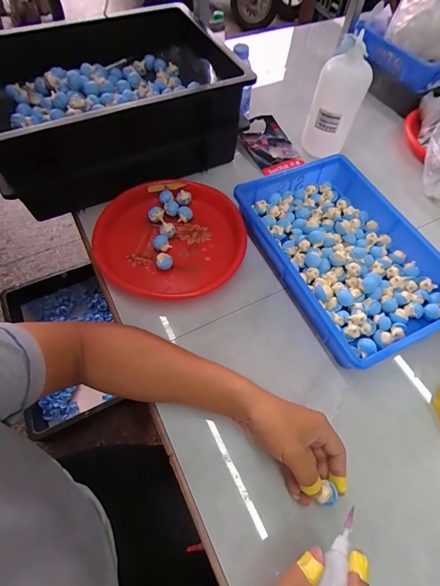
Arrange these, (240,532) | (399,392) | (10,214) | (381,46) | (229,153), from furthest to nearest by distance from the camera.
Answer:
(10,214), (381,46), (229,153), (399,392), (240,532)

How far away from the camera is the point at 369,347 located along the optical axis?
46.8 centimetres

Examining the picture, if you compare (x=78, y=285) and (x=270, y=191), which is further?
(x=78, y=285)

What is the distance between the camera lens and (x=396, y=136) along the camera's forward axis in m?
0.74

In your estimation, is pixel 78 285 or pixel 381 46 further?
pixel 78 285

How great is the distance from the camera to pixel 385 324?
49.0 cm

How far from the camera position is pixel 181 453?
409 mm

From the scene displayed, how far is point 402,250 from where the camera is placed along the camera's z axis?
0.56 m

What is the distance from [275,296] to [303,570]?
34.5cm

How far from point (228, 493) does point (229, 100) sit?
1.938 feet

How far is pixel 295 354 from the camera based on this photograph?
486 mm

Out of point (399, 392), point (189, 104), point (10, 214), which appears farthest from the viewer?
point (10, 214)

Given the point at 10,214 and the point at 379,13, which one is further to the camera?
the point at 10,214

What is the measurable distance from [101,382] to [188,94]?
449 millimetres

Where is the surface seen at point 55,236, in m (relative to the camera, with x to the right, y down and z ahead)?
(-0.734, -0.253, 1.414)

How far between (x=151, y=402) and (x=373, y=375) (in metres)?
0.32

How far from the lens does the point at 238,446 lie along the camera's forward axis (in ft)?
1.36

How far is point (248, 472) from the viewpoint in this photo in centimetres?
40.6

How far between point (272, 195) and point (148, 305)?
1.033 ft

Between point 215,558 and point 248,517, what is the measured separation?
0.06m

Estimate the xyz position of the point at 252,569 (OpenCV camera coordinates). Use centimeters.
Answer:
(3.8, 31.6, 36.2)

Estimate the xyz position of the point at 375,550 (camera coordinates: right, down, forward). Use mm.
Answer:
(182, 301, 370)
